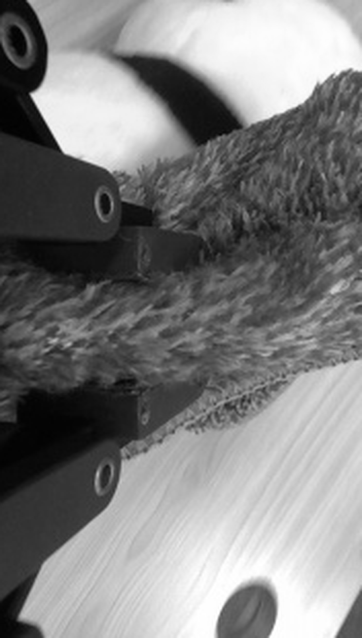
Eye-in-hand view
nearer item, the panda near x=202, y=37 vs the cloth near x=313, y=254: the cloth
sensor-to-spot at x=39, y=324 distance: 73 millimeters
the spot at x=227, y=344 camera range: 80 millimeters
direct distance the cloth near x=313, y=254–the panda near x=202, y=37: 135 millimeters
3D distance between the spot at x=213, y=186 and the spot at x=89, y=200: 37 millimeters
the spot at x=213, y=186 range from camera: 95 millimeters
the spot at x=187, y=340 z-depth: 78 millimeters
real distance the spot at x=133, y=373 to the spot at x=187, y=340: 11 millimeters
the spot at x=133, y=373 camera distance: 79 millimeters
